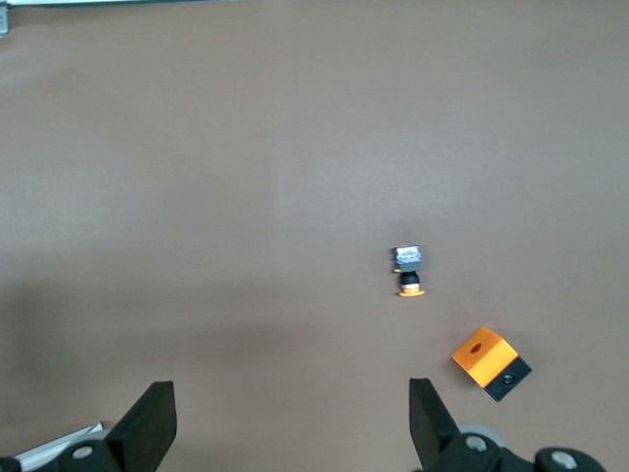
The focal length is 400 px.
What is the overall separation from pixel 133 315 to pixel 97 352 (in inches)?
3.44

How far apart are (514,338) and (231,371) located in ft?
1.521

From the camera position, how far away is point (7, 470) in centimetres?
9.6

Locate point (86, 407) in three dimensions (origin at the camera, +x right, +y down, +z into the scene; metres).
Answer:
(-0.377, 0.284, 0.653)

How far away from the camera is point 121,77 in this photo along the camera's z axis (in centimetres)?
63.5

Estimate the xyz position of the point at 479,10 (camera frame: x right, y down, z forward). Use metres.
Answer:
(0.258, -0.353, 0.621)

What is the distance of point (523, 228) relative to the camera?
0.631 metres

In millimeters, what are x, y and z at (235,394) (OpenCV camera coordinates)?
(-130, 259, 648)

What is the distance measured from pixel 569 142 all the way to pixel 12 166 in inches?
35.12

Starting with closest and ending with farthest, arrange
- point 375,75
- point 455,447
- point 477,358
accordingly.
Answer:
point 455,447 < point 477,358 < point 375,75

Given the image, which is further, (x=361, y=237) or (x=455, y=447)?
(x=361, y=237)

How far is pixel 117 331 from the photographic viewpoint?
25.50 inches

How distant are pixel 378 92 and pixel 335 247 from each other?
255 mm

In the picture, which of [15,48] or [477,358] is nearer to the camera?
[477,358]

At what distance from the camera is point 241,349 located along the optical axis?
64.5cm

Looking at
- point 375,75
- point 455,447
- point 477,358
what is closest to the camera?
point 455,447

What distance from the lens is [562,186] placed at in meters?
0.628

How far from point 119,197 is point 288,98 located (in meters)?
0.313

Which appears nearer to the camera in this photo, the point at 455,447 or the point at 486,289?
the point at 455,447

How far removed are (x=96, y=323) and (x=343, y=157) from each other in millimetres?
483

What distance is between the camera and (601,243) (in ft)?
2.064

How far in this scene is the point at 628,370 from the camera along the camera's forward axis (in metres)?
0.635

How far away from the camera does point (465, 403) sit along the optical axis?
0.643 meters
